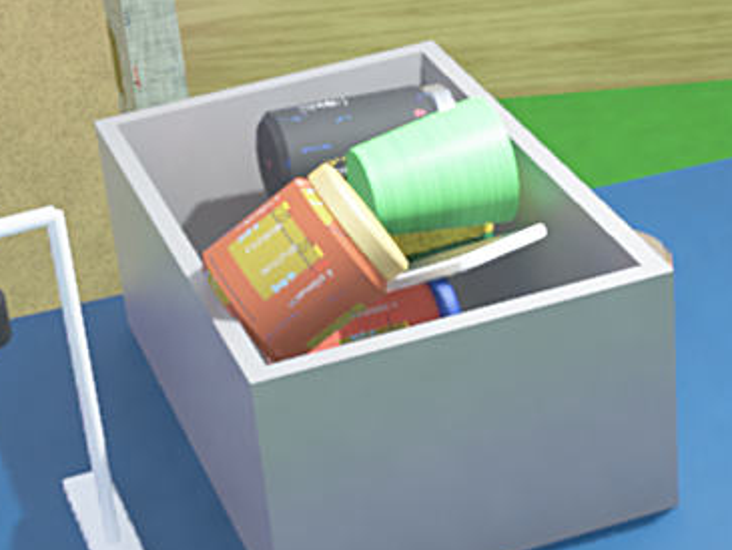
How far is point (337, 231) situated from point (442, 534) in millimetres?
197

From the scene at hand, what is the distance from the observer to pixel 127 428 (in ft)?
4.701

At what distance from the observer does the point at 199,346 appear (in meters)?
1.284

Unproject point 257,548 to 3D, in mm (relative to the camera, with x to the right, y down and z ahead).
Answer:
(-66, 167, 1266)

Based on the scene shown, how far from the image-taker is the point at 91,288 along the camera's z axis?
276.9 cm

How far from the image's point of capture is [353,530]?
1229 millimetres

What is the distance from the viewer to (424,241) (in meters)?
1.412

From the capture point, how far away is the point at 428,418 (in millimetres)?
1210

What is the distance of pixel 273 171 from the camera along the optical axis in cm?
141.4

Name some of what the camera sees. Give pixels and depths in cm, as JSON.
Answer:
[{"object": "jar", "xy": [301, 265], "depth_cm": 120.8}, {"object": "cup", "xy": [438, 171], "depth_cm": 133.9}, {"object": "phone", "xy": [466, 257], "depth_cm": 125.0}]

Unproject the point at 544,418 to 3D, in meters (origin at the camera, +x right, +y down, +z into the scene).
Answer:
(0.105, 0.085, 1.240)

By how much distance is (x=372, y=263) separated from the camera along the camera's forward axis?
1219mm
